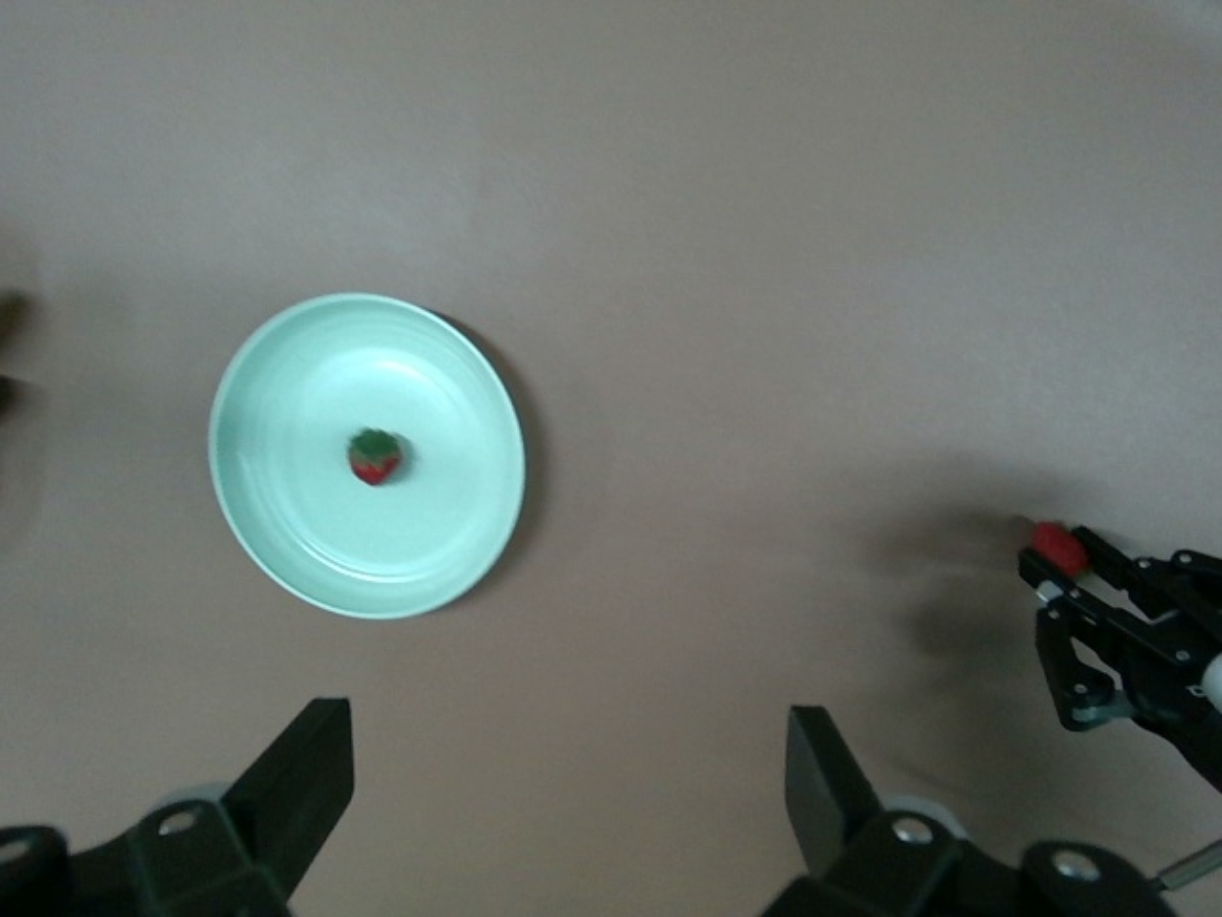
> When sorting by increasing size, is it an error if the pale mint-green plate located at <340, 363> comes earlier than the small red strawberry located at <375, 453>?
yes
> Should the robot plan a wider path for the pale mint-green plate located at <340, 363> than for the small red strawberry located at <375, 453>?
yes
